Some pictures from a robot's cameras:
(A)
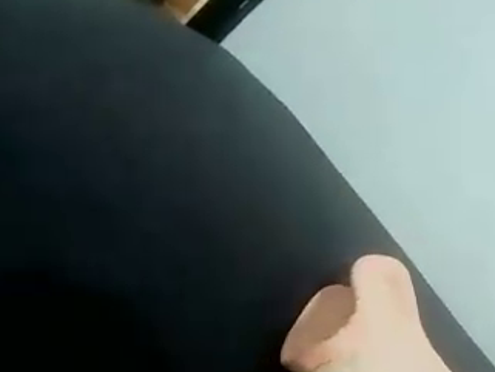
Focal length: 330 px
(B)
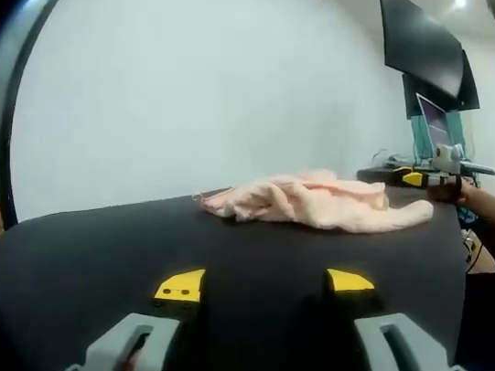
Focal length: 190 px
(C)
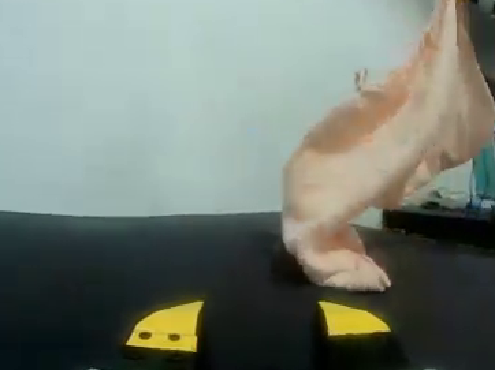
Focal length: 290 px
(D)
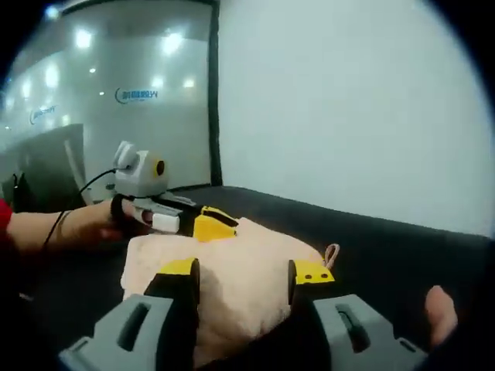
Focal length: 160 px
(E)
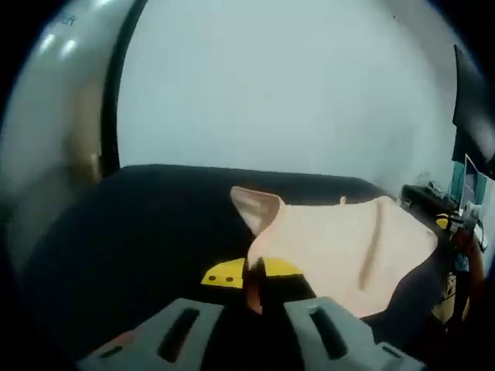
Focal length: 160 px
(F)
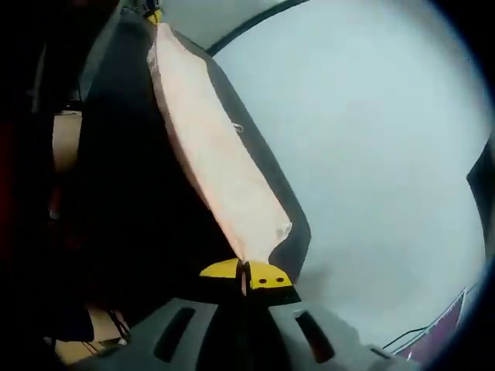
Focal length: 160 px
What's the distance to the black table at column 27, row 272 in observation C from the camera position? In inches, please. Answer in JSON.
{"result_in": 8.8}
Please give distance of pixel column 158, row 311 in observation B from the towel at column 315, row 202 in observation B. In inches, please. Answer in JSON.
{"result_in": 9.7}
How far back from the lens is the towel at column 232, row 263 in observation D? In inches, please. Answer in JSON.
{"result_in": 4.8}
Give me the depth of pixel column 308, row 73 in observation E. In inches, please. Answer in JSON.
{"result_in": 21.1}
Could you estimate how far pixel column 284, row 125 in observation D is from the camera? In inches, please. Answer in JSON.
{"result_in": 21.2}
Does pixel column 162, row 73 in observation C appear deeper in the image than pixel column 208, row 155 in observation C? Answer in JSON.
{"result": false}
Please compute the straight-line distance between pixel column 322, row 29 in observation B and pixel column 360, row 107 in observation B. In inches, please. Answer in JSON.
{"result_in": 24.3}
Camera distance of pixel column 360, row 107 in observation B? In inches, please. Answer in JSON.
{"result_in": 43.9}
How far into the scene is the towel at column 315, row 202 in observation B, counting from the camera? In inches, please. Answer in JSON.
{"result_in": 10.5}
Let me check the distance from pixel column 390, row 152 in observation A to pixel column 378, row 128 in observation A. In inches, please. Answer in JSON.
{"result_in": 1.7}
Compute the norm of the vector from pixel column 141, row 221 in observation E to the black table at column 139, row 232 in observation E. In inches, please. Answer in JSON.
{"result_in": 1.2}
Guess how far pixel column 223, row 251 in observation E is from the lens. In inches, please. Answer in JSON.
{"result_in": 9.2}
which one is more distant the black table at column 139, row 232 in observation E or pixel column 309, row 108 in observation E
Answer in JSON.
{"result": "pixel column 309, row 108 in observation E"}
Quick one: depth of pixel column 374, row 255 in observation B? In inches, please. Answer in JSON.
{"result_in": 6.4}
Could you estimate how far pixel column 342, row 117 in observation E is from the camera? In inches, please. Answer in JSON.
{"result_in": 24.9}
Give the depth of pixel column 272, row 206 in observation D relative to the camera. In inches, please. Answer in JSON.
{"result_in": 18.7}
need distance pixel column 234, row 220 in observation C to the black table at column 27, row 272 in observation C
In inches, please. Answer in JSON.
{"result_in": 19.9}
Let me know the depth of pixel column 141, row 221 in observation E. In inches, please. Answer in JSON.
{"result_in": 10.1}
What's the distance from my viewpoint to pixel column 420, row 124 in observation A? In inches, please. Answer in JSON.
{"result_in": 18.6}
